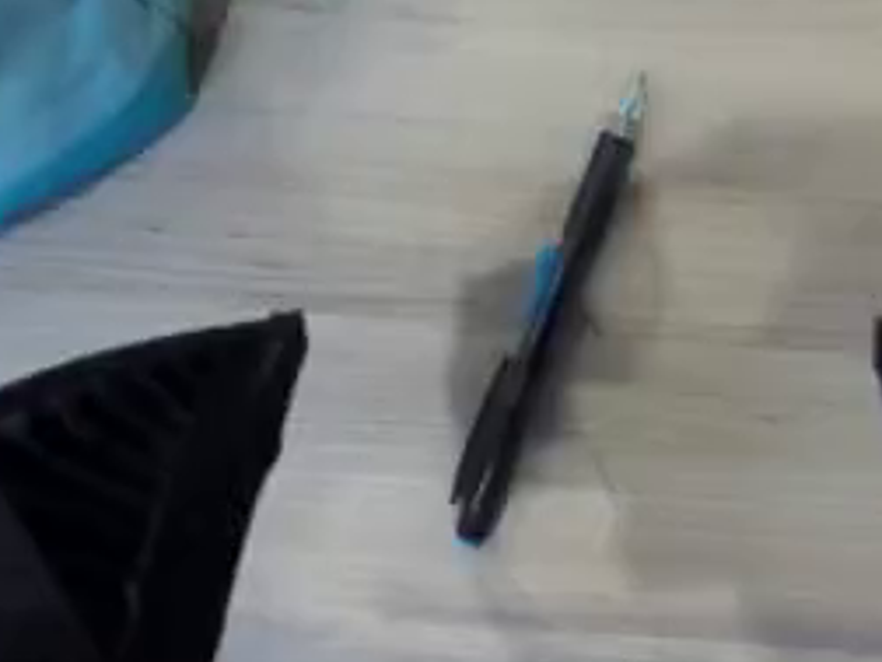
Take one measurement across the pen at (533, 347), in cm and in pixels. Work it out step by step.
Physical span ≈ 14.6 cm
Endpoints: (461, 537), (637, 75)
Apparent span = sqrt((637 - 461)^2 + (537 - 75)^2) = 494 px
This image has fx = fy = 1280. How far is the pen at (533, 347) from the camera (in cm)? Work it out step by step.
Distance from the camera = focal length * physical span / apparent span = 1280 * 14.6 / 494 = 37.8 cm
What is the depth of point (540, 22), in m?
0.386
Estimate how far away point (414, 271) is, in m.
0.387
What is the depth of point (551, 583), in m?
0.385
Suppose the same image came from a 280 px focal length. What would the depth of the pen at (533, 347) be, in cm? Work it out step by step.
Distance from the camera = focal length * physical span / apparent span = 280 * 14.6 / 494 = 8.3 cm
